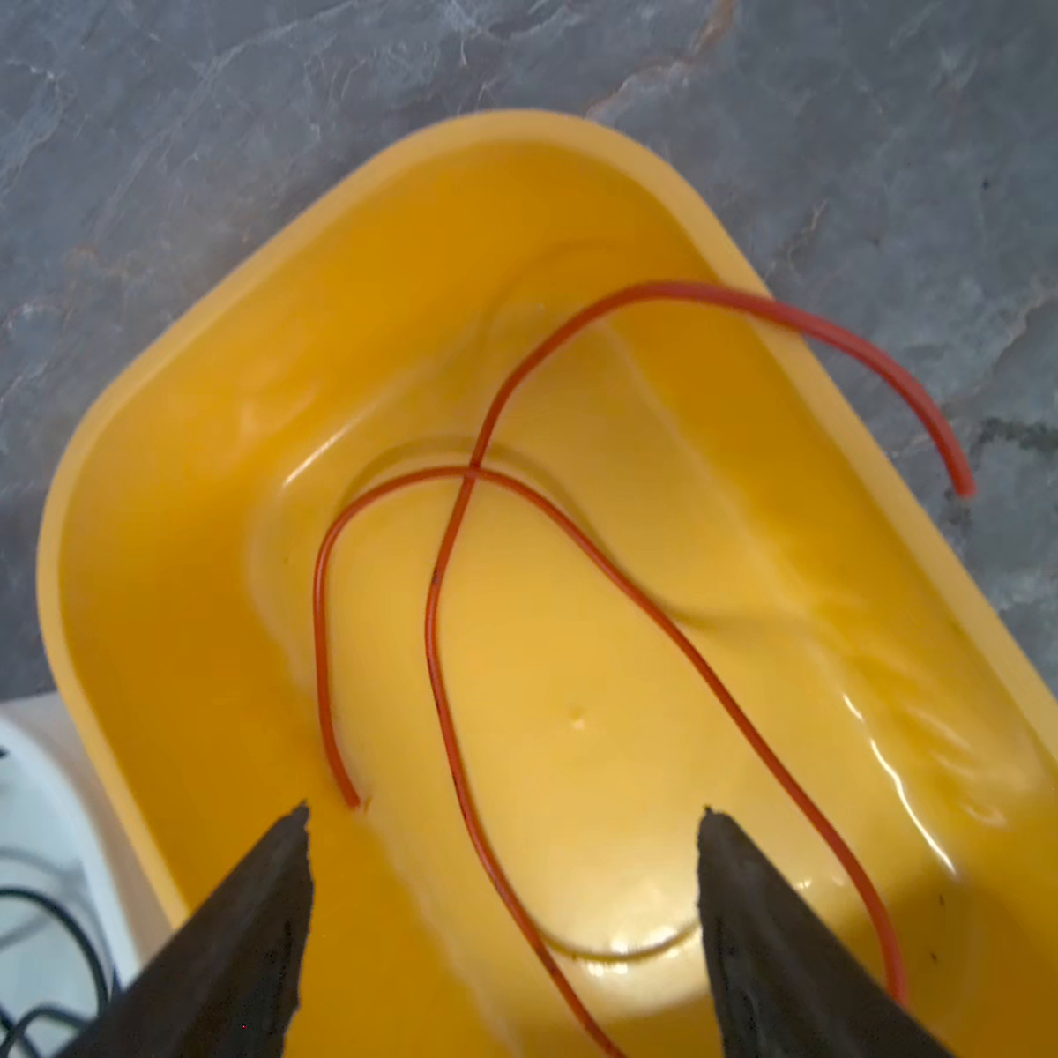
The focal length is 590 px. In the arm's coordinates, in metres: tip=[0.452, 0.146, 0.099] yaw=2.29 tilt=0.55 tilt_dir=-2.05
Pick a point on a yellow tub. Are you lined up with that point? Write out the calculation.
Yellow tub: pixel (326, 376)
Where the gripper would land: (556, 705)
Error right in the picture ~ -0.060 m
Error up in the picture ~ 0.087 m
Picture right, in the arm's axes = (cos(yaw), sin(yaw)) = (cos(2.29), sin(2.29)) = (-0.659, 0.752)
Picture up, in the arm's axes = (-sin(yaw), cos(yaw)) = (-0.752, -0.659)
Move = error right * picture right + error up * picture up = -0.060 * (-0.659, 0.752) + 0.087 * (-0.752, -0.659) = (-0.026, -0.102) m
Target = tip + move = (0.452, 0.146) + (-0.026, -0.102) = (0.426, 0.044) m
Distance to move = sqrt((-0.026)**2 + (-0.102)**2) = 0.105 m
Lined up (within 0.02 m)? 0.105 >= 0.02, so no
